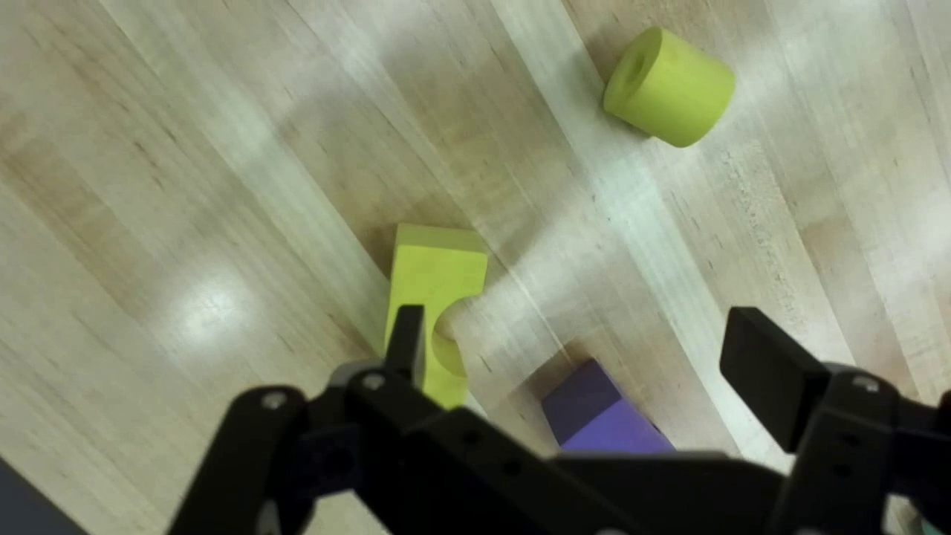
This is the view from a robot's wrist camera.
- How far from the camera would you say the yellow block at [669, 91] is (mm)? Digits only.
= 209
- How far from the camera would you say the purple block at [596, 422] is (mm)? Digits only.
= 246
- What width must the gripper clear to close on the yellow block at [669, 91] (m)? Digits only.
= 0.047
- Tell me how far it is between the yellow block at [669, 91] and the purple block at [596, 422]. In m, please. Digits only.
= 0.143
